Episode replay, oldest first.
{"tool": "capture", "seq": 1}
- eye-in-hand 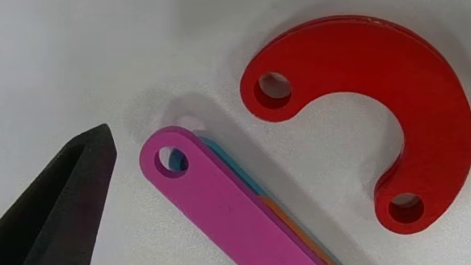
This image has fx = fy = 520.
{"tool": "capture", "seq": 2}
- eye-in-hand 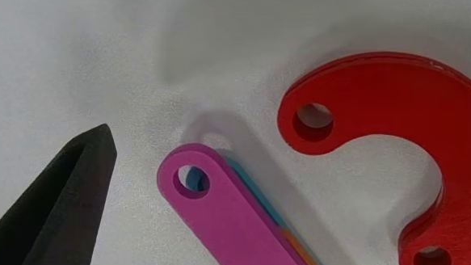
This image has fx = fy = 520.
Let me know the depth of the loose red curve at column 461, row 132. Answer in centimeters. ~12.1 centimetres
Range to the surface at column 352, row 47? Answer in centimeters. ~12.4 centimetres
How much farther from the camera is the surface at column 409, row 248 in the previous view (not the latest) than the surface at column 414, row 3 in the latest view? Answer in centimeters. 3.9 centimetres
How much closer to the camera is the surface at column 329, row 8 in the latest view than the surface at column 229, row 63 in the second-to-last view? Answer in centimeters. 2.4 centimetres
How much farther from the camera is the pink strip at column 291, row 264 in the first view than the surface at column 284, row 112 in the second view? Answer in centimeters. 2.5 centimetres
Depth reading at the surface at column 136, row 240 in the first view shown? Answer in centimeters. ~17.7 centimetres
